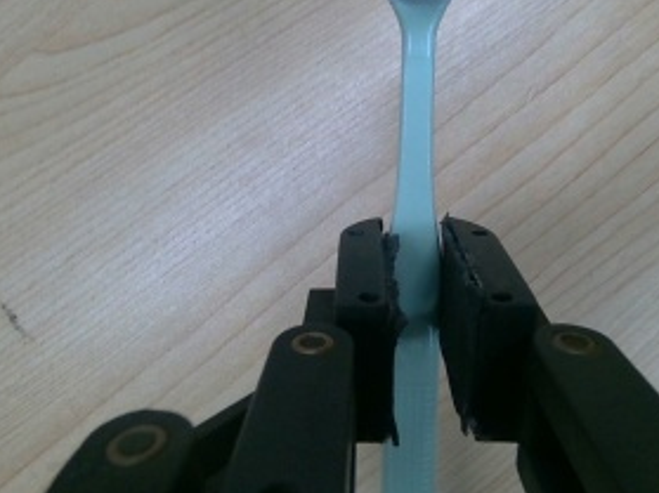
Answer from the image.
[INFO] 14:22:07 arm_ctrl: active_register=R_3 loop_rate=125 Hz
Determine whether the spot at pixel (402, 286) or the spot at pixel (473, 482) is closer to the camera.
The spot at pixel (402, 286)
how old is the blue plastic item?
Can't tell its age from a photo.
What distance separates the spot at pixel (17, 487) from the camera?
18.5 cm
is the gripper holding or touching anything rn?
Yes, a long light blue plastic item is between its black fingers.
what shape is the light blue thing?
It's long and thin, with a narrower neck that flares out at the top end.
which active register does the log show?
The log shows R_3 as the active register.
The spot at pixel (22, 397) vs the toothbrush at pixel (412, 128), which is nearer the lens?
The toothbrush at pixel (412, 128)
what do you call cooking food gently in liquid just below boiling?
Simmering
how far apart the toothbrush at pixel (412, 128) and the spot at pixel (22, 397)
16.6 cm
